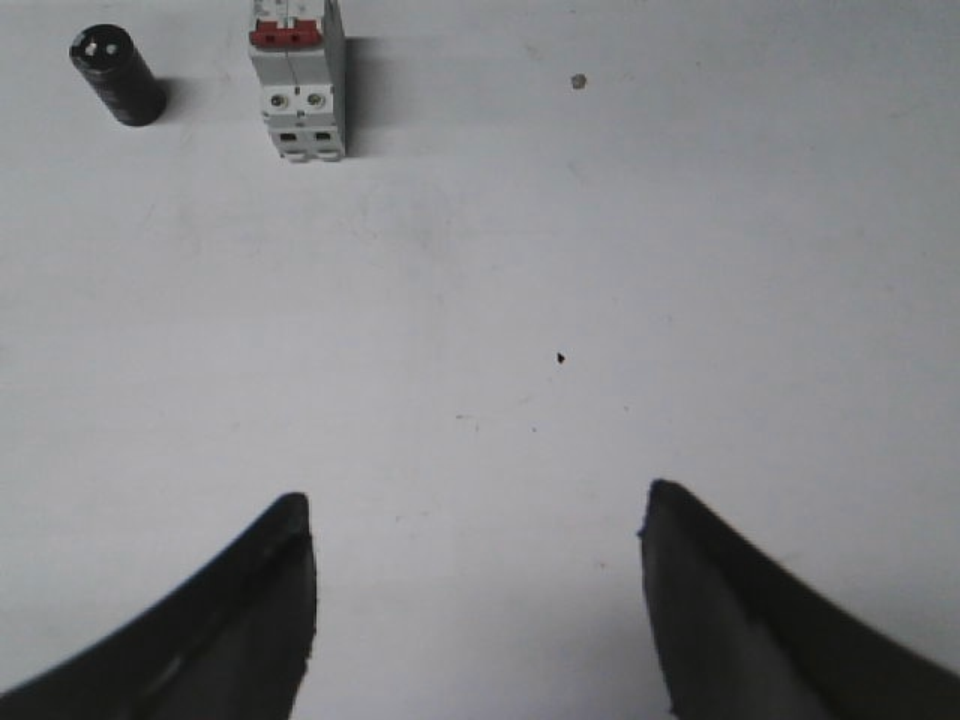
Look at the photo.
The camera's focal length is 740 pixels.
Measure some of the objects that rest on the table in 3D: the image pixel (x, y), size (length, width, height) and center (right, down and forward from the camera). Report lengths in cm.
1. black cylindrical capacitor: [105, 56], [3.1, 2.9, 4.7], [-18.6, -14.5, 38.5] cm

